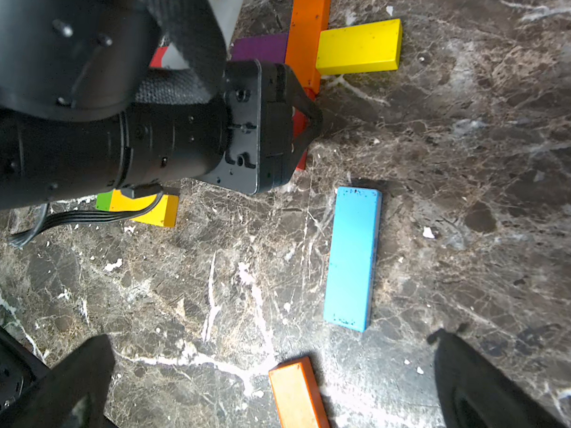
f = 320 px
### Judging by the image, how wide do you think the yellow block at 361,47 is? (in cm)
~3.3 centimeters.

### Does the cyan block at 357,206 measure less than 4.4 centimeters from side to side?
Yep.

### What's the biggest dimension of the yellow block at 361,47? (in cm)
~6.0 centimeters.

